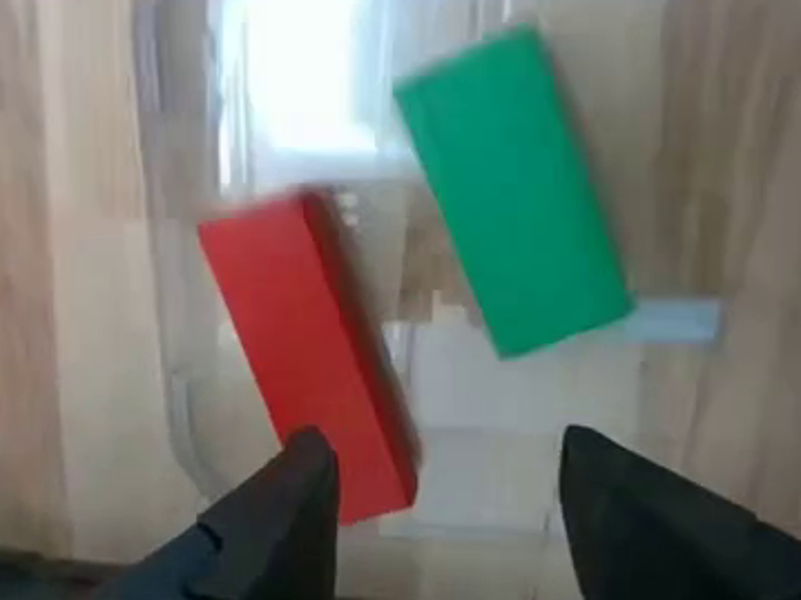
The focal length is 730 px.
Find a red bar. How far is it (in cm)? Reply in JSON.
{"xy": [311, 351], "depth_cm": 15.5}
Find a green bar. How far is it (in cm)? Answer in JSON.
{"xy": [512, 186], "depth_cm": 14.1}
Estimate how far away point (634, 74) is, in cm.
15.0
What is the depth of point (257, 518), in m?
0.075
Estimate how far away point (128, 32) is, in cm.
15.6
